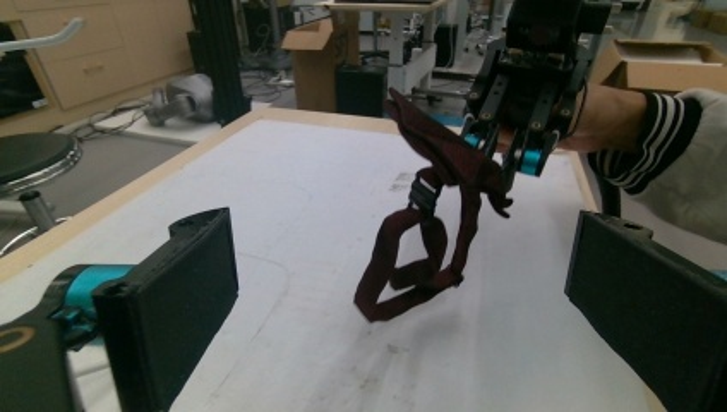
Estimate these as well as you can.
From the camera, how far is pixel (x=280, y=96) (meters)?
2.766 m
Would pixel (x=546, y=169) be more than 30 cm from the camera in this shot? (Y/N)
Y
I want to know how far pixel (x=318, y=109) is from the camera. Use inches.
95.2 in
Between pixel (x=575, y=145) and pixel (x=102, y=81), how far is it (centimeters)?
304.0 cm
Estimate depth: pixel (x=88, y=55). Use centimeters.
238.7 cm
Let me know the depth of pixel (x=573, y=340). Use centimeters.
27.5 cm
